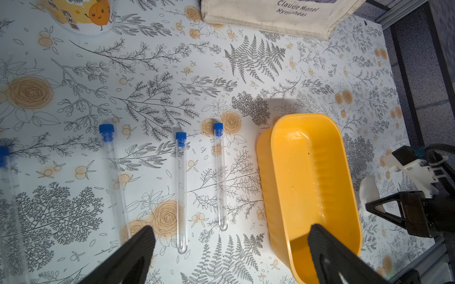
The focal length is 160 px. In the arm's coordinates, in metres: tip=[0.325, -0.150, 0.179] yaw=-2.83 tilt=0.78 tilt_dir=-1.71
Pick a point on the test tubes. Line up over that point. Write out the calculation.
Test tubes: pixel (181, 192)
Where the gripper would land: (188, 200)
Offset right in the picture: about -0.010 m
Offset up in the picture: about 0.011 m
Picture right, in the arm's axes = (cos(yaw), sin(yaw)) = (cos(-2.83), sin(-2.83)) = (-0.952, -0.307)
Picture up, in the arm's axes = (-sin(yaw), cos(yaw)) = (0.307, -0.952)
Move = offset right * picture right + offset up * picture up = -0.010 * (-0.952, -0.307) + 0.011 * (0.307, -0.952) = (0.013, -0.007) m
Target = tip + move = (0.325, -0.150) + (0.013, -0.007) = (0.338, -0.157) m
Length of the move = sqrt(0.013^2 + (-0.007)^2) = 0.015 m
Already lined up (within 0.02 m)? 0.015 < 0.02, so yes
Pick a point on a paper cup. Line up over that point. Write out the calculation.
Paper cup: pixel (81, 15)
Where the gripper would land: (188, 200)
Offset right in the picture: about -0.145 m
Offset up in the picture: about 0.213 m
Picture right, in the arm's axes = (cos(yaw), sin(yaw)) = (cos(-2.83), sin(-2.83)) = (-0.952, -0.307)
Picture up, in the arm's axes = (-sin(yaw), cos(yaw)) = (0.307, -0.952)
Move = offset right * picture right + offset up * picture up = -0.145 * (-0.952, -0.307) + 0.213 * (0.307, -0.952) = (0.203, -0.158) m
Target = tip + move = (0.325, -0.150) + (0.203, -0.158) = (0.528, -0.308) m
Length of the move = sqrt(0.203^2 + (-0.158)^2) = 0.257 m
Already lined up (within 0.02 m)? 0.257 >= 0.02, so no
